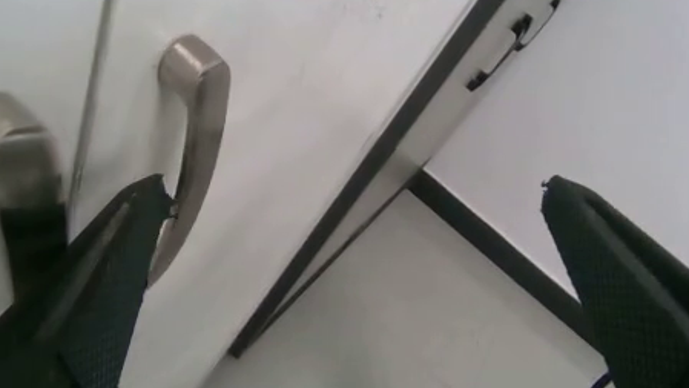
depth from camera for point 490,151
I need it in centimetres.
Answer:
Roughly 152.7 cm
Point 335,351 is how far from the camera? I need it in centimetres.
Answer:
Roughly 98.2 cm
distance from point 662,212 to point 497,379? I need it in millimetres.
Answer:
Roughly 668 mm
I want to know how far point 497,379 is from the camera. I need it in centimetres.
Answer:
Roughly 116.3 cm
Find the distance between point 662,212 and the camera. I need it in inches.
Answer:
Roughly 54.5 in
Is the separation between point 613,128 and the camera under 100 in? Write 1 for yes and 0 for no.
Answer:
1
